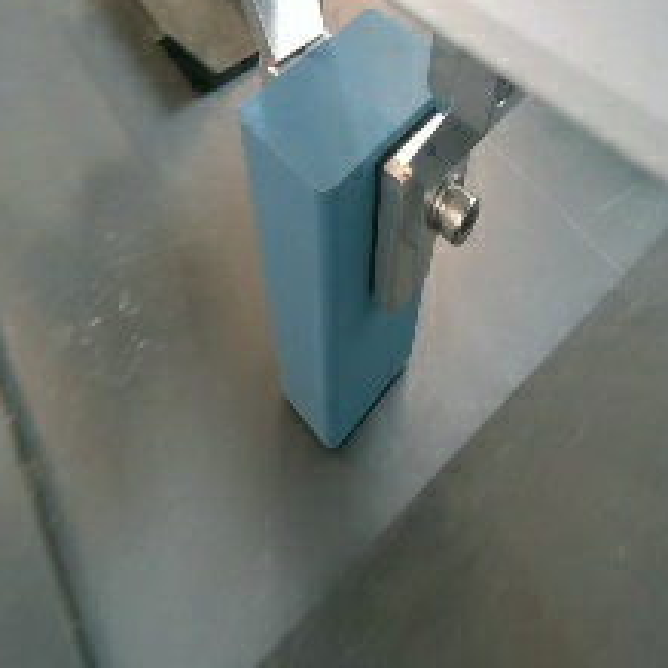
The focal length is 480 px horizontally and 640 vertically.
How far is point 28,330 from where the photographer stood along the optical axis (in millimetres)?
207

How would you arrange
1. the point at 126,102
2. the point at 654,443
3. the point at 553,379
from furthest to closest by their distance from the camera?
1. the point at 126,102
2. the point at 553,379
3. the point at 654,443

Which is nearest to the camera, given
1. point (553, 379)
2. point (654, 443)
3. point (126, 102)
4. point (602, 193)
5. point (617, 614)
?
point (617, 614)

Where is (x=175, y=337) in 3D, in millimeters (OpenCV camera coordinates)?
(-70, 1, 208)

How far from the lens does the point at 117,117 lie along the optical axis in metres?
0.263

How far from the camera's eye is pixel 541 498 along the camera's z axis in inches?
5.62

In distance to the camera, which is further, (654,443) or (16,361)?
(16,361)

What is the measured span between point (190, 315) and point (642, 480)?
17.3 centimetres

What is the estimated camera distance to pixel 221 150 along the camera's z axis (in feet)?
0.833

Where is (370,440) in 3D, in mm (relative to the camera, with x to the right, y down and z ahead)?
(15, 32, 191)

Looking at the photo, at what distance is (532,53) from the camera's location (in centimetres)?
6.8

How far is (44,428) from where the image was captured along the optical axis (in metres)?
0.189

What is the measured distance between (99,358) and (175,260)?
0.048 metres

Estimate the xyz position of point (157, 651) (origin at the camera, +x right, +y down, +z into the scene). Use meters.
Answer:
(-0.059, 0.080, 0.159)

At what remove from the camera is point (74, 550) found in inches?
6.73

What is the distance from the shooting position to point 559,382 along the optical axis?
0.591 ft

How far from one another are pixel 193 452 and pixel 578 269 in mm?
187

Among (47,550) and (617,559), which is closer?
(617,559)

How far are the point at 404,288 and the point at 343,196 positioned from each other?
4.0cm

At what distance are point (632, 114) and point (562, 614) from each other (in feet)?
0.292

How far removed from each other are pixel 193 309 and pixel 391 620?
0.131 metres

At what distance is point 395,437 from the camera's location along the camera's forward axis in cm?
19.2
